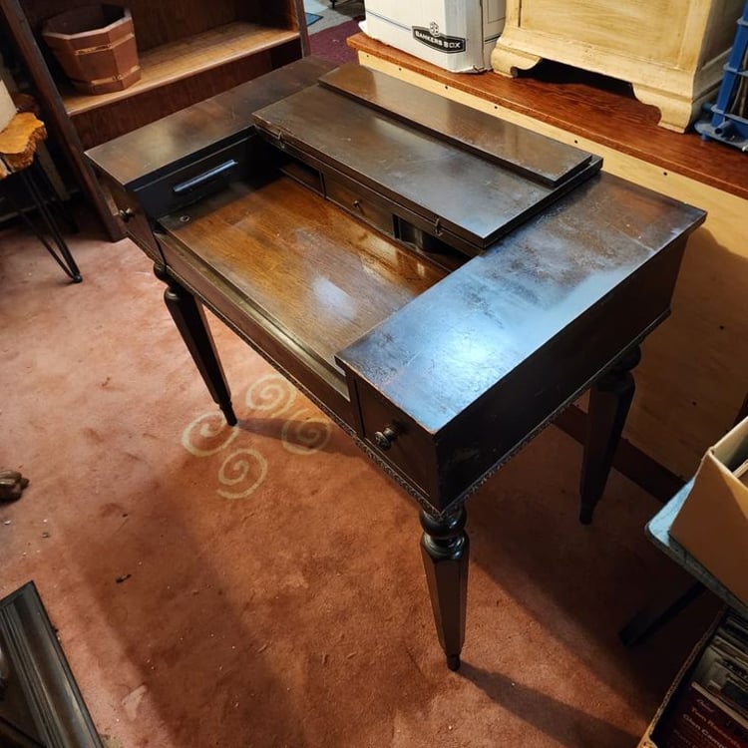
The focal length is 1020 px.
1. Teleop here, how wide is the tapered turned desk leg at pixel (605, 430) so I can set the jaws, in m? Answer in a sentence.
The tapered turned desk leg at pixel (605, 430) has a width of 0.069 m.
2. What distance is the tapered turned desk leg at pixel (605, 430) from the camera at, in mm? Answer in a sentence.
The tapered turned desk leg at pixel (605, 430) appears at a camera distance of 2030 mm.
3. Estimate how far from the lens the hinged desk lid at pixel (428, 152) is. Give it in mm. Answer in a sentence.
The distance between the lens and the hinged desk lid at pixel (428, 152) is 1854 mm.
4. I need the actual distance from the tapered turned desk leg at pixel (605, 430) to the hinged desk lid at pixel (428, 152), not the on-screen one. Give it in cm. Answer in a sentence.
A string stretched from the tapered turned desk leg at pixel (605, 430) to the hinged desk lid at pixel (428, 152) would measure 65.2 cm.
